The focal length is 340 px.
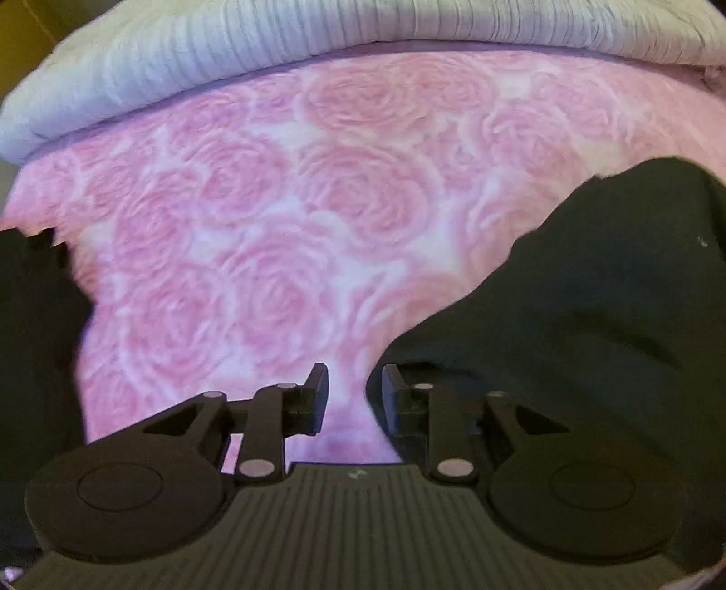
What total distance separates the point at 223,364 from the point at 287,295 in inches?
2.95

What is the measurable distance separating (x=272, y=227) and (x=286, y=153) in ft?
0.283

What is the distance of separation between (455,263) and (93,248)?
39.0 centimetres

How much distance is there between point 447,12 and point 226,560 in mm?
448

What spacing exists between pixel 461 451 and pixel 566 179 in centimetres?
30.1

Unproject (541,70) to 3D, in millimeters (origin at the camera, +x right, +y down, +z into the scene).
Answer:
(241, -287, 318)

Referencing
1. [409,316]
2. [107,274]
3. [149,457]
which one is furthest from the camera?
[107,274]

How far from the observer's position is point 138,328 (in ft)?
0.846

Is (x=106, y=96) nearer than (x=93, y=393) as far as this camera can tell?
No

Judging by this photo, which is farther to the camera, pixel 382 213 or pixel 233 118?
pixel 233 118

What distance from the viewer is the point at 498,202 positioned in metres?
0.260

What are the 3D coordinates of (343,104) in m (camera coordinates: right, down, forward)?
(-0.015, -0.199, 0.320)

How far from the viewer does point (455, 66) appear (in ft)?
1.073

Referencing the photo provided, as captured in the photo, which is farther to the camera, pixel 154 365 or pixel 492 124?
pixel 492 124

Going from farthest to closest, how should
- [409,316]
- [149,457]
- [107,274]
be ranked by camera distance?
[107,274] > [409,316] > [149,457]

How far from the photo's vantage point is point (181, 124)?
1.137 ft

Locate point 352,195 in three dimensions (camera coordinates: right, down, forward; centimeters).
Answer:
(-0.4, -8.0, 27.7)

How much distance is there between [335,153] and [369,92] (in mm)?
97

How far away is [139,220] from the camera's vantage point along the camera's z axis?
303 millimetres

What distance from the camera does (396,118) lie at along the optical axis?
0.999ft

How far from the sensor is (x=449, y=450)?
64 millimetres

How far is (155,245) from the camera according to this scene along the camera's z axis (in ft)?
0.940

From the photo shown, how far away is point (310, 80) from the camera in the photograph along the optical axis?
33.9cm
